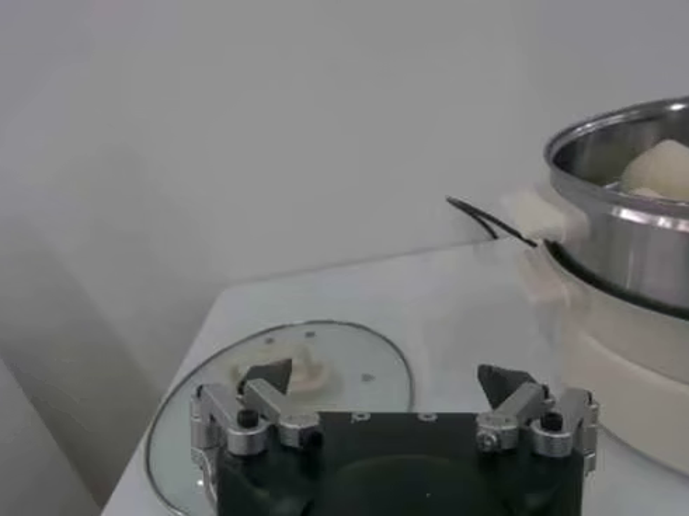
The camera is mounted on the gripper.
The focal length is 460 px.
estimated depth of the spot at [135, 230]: 74.5 cm.
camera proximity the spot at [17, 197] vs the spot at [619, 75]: The spot at [619, 75].
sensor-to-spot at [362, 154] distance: 67.9 cm.
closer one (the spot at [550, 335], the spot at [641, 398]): The spot at [641, 398].
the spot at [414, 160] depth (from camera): 67.9 cm.
